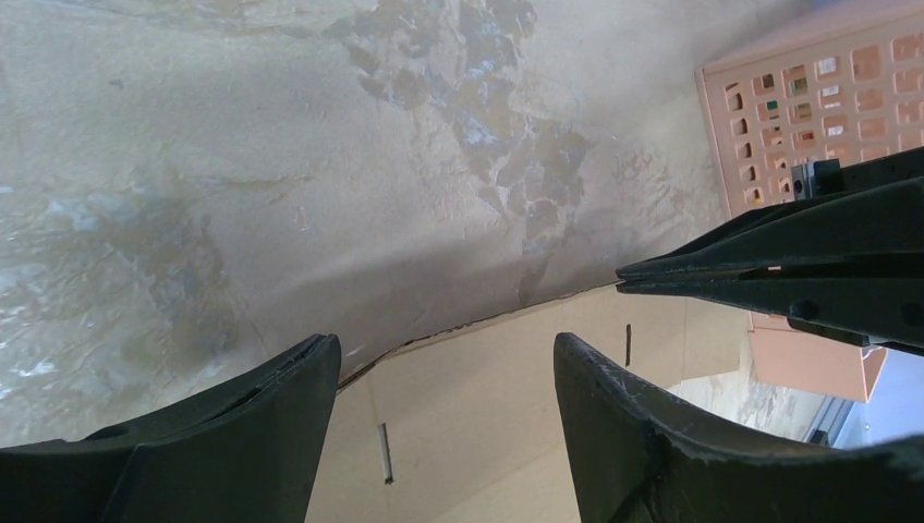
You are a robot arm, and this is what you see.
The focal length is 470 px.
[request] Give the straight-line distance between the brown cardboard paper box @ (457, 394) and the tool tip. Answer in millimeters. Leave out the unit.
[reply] 93
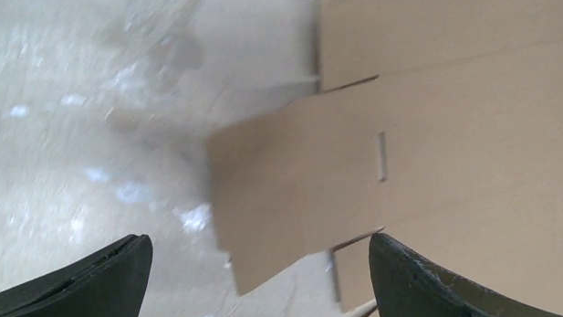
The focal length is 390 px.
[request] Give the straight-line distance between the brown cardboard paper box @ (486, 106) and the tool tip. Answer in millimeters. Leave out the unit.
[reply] 184
